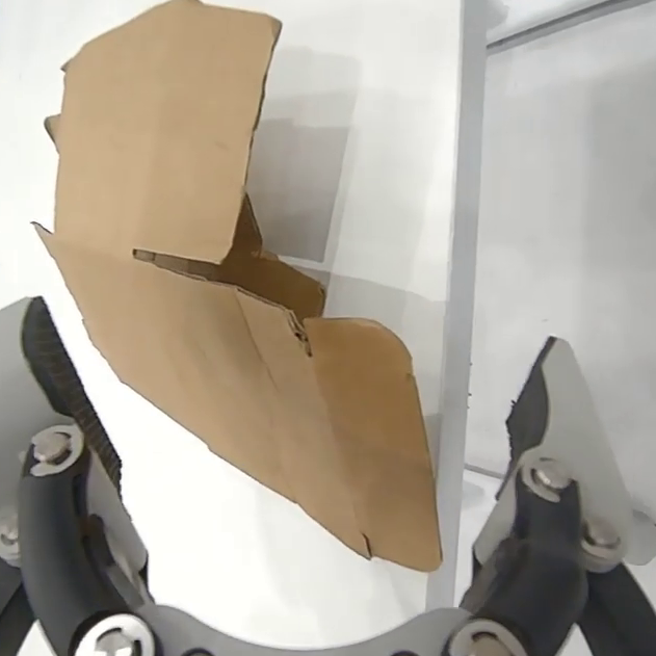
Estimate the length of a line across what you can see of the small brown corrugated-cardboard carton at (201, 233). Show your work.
Actual size ≈ 17.1 cm
Endpoints: (120, 26), (312, 517)
Apparent size = √((312 − 120)² + (517 − 26)²) = 527 px
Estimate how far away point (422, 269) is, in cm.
13.7
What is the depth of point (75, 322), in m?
0.316
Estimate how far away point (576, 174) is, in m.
0.888
